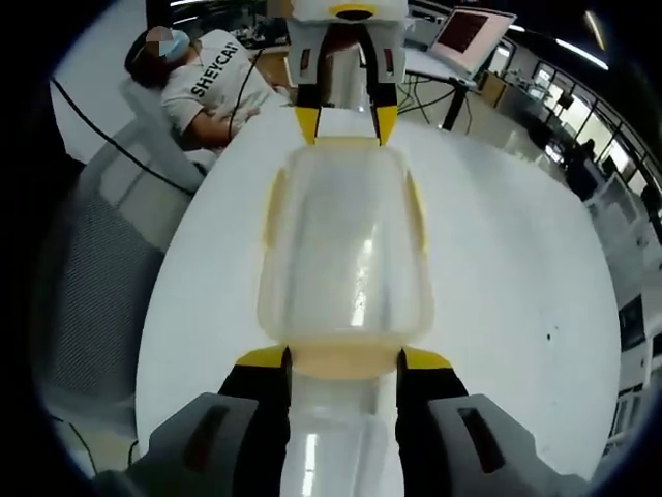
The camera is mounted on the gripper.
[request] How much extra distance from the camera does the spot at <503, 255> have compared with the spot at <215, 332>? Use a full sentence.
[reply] Along the viewing axis, the spot at <503, 255> lies beyond the spot at <215, 332> by 7.4 centimetres.
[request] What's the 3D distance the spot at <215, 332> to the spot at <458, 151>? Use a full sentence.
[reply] The actual distance between the spot at <215, 332> and the spot at <458, 151> is close to 54.2 centimetres.
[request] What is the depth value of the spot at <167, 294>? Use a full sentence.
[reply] The distance from the camera to the spot at <167, 294> is 21.2 centimetres.
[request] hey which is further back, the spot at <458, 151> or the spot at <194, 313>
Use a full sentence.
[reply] Out of the spot at <458, 151> and the spot at <194, 313>, the one further from the camera is the spot at <458, 151>.
